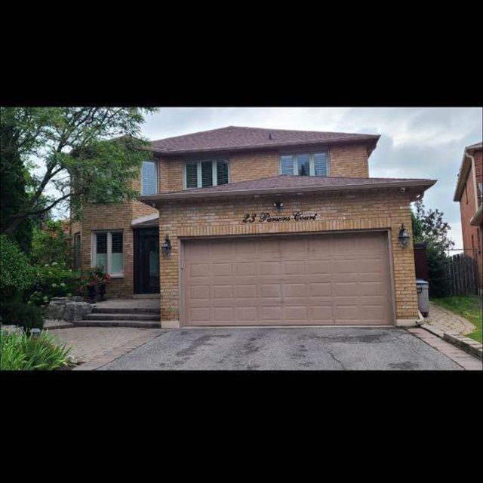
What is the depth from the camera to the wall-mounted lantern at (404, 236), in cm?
643.6
